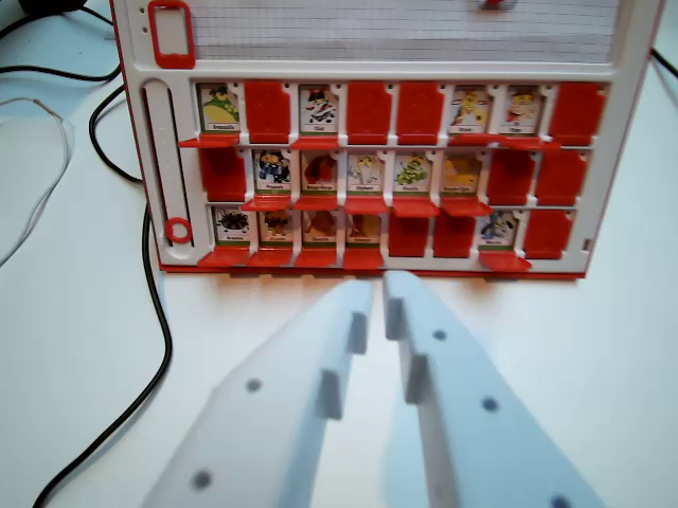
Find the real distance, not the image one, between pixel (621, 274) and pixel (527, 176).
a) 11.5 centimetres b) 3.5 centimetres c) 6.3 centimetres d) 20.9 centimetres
a)
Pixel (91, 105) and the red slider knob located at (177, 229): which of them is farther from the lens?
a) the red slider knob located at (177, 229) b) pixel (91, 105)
b)
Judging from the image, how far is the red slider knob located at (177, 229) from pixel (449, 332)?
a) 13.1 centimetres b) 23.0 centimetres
b)
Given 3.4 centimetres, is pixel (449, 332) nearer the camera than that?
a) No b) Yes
a)
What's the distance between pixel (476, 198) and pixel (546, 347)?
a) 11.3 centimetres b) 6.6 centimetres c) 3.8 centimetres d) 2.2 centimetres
a)
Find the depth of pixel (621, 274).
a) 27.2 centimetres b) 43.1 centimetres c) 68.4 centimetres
a)
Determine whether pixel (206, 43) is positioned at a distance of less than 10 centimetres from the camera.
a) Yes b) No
b)
